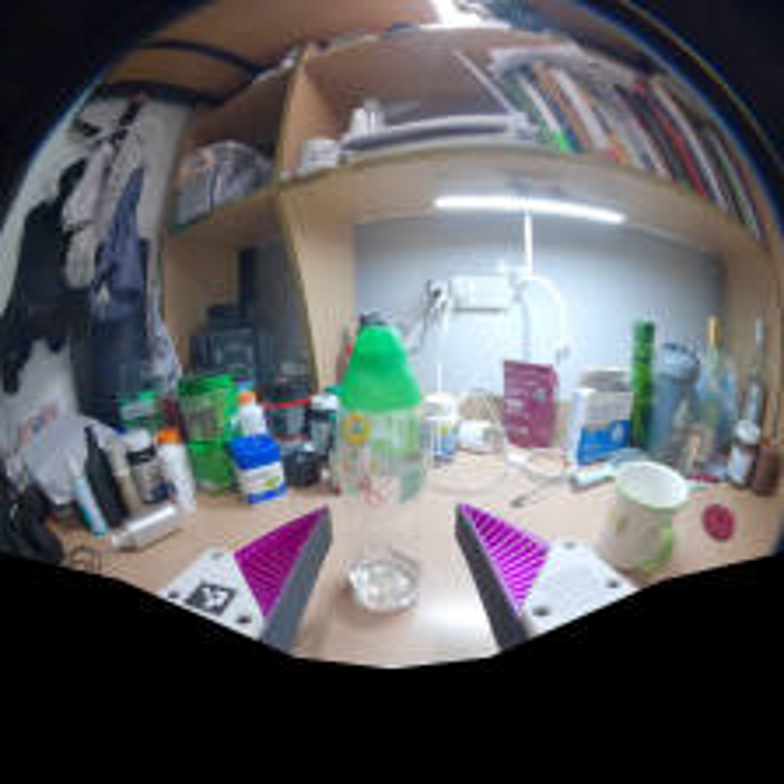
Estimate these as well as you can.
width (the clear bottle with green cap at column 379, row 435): 5.5 cm
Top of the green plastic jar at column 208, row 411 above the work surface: 17.2 cm
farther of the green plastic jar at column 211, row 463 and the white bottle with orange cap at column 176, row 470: the green plastic jar
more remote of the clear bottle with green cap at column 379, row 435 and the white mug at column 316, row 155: the white mug
